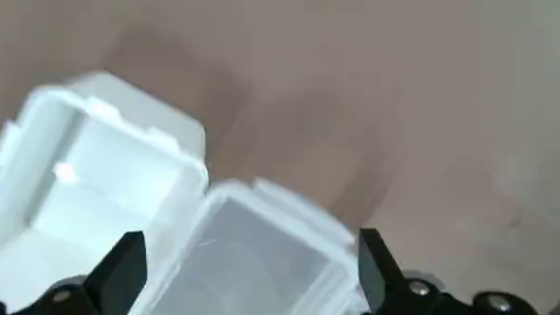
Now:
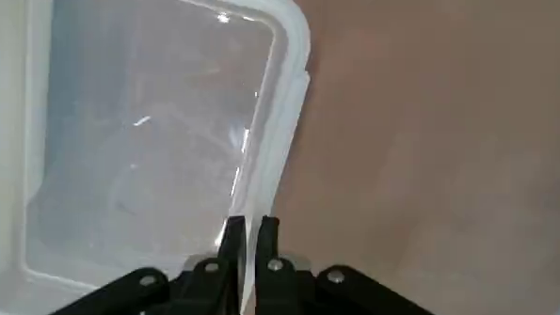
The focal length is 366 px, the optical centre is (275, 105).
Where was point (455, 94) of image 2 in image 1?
[409, 261]
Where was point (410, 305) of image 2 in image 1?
on the gripper
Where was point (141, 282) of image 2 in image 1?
on the gripper
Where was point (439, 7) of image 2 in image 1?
[413, 211]
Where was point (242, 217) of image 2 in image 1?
on the gripper
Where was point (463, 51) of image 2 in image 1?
[420, 238]
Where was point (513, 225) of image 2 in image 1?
out of view
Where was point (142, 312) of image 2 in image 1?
on the gripper
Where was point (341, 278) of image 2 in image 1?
on the gripper
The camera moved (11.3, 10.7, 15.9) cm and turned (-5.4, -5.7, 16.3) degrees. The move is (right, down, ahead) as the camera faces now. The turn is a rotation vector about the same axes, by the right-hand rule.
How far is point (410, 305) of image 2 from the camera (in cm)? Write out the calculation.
Match in image 1: it moves with the camera, so can't triangulate
Depth by eye ~ 8.9 cm
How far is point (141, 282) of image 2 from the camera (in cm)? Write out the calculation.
Match in image 1: it moves with the camera, so can't triangulate
Depth by eye ~ 10.1 cm
